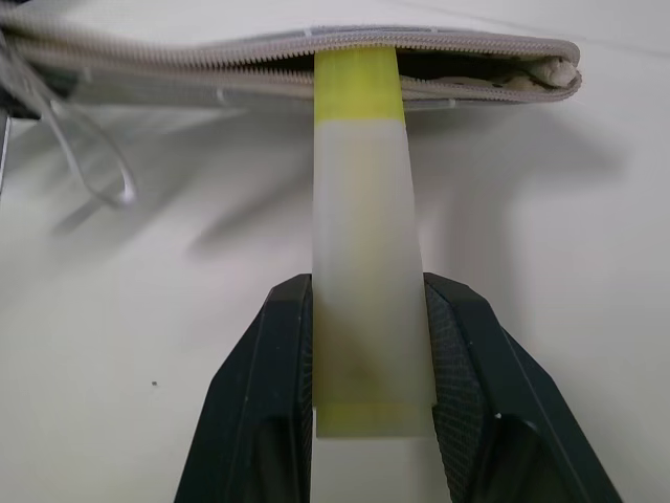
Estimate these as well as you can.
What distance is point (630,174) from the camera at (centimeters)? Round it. Around 17cm
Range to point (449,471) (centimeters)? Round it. Around 7cm
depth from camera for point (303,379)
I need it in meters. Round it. Around 0.06m
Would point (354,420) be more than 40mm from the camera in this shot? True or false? True
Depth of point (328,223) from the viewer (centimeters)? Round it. Around 9cm
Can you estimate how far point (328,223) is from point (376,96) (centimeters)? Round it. Around 4cm
